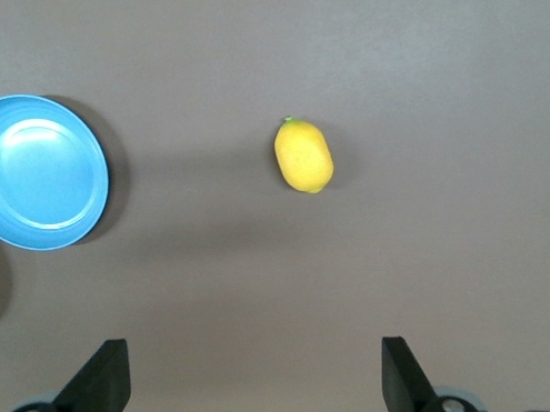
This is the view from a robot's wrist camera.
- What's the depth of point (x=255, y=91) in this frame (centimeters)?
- The camera is 51.6 centimeters from point (x=255, y=91).
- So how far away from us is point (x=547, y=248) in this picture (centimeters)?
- I'd estimate 53.3 centimeters.
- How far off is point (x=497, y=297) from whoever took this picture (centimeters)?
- The camera is 55.6 centimeters from point (x=497, y=297).
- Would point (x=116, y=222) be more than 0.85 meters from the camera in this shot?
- No
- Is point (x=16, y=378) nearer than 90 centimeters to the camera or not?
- Yes
